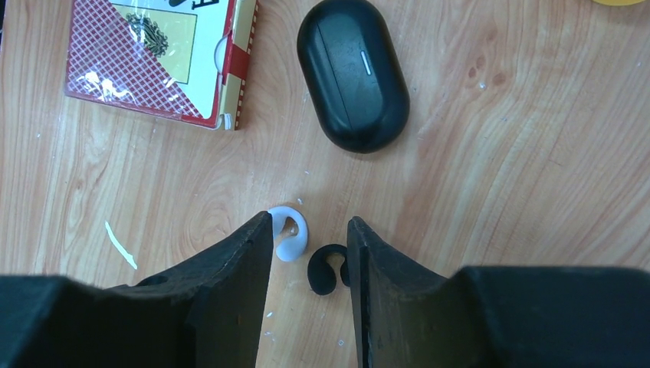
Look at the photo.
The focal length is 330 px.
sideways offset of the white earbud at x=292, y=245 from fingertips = left: 0.008 m
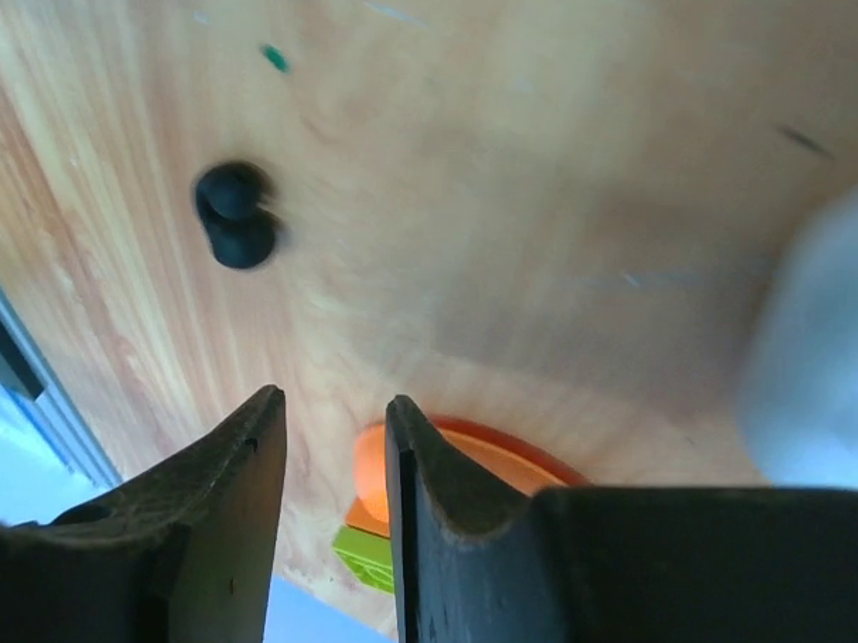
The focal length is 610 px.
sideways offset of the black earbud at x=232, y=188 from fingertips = left: 0.023 m
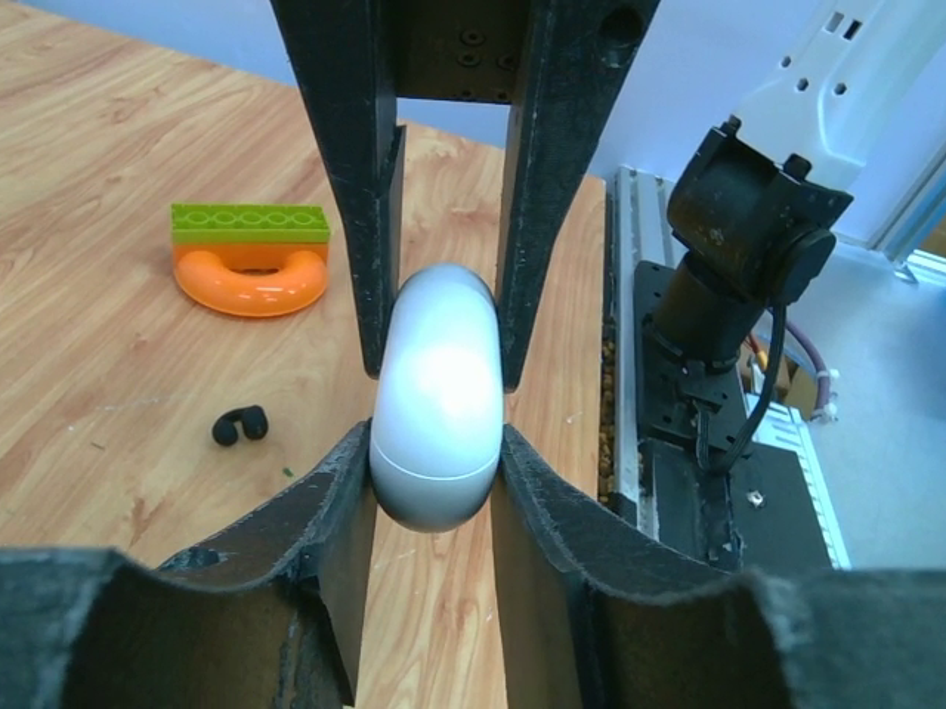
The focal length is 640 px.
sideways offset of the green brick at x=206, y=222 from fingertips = left: 0.144 m
